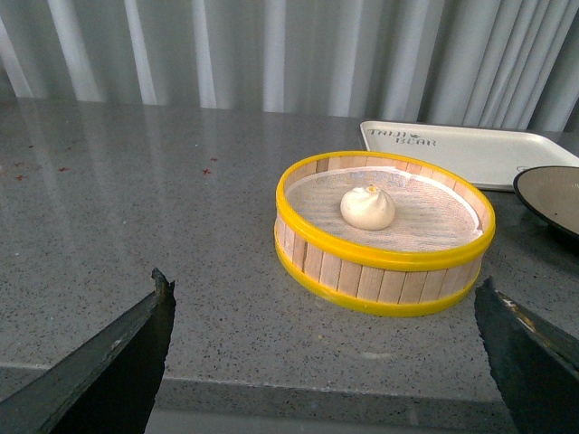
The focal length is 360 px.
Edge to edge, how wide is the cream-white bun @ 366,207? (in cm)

5.6

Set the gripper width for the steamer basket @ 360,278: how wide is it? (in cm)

18.9

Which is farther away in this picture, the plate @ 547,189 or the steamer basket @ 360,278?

plate

